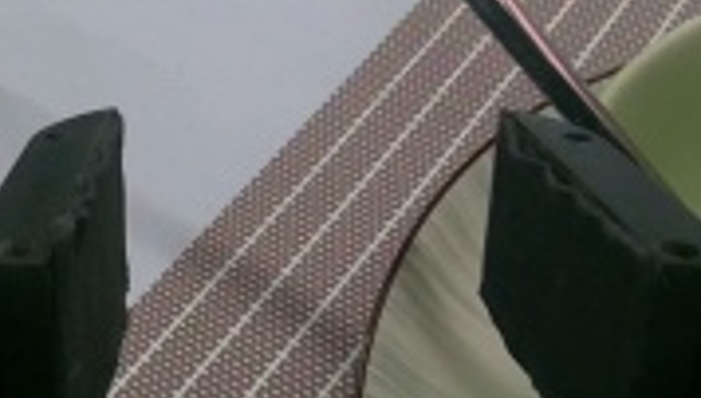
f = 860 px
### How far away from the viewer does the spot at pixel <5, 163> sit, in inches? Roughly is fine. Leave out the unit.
9

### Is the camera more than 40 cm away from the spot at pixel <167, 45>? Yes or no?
No

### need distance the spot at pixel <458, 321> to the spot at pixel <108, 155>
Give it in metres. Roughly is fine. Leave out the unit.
0.10

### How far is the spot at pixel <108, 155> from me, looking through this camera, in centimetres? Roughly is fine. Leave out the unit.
9

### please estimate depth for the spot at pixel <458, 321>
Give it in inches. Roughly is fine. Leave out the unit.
7

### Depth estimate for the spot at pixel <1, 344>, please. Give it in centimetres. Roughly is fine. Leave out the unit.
7

